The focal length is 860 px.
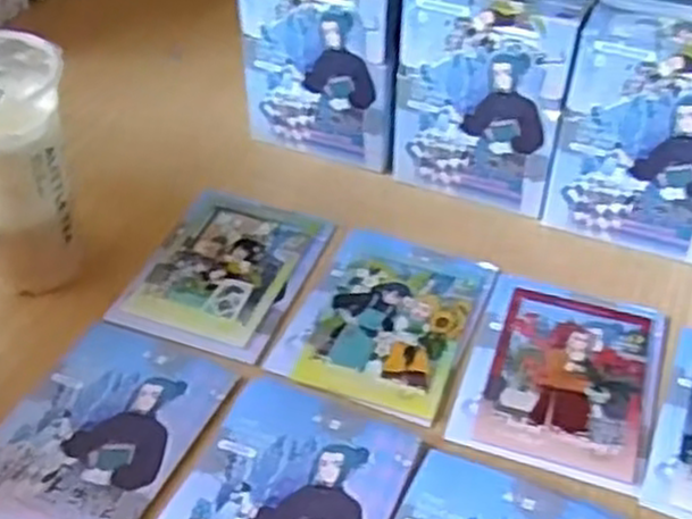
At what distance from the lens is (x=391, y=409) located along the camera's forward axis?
1.656 ft

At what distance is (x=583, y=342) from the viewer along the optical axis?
0.540 metres

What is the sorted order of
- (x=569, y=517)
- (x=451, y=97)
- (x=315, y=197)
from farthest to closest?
(x=315, y=197), (x=451, y=97), (x=569, y=517)

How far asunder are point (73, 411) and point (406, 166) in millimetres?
298

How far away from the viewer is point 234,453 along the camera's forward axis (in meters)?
0.477

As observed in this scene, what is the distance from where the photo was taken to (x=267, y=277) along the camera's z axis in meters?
0.583

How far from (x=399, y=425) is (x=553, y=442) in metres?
0.087

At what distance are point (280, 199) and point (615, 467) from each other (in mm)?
326

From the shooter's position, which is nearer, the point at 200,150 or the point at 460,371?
the point at 460,371

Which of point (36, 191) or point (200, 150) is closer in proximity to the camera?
point (36, 191)

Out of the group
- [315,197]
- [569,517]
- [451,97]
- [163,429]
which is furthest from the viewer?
[315,197]

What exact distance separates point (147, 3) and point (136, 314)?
0.449m

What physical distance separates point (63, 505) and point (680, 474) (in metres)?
0.333

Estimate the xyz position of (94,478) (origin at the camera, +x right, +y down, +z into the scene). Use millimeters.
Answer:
(-137, 120, 470)

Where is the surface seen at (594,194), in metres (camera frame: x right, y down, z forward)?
(0.169, -0.044, 0.589)

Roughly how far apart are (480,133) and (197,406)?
10.56 inches

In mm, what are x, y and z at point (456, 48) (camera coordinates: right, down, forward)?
(72, -138, 562)

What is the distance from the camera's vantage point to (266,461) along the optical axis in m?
0.474

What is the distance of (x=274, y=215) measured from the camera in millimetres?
632

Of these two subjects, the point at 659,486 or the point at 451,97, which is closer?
the point at 659,486

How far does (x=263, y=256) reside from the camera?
0.598 meters

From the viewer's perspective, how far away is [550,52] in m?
0.539

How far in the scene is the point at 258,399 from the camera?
50.8cm
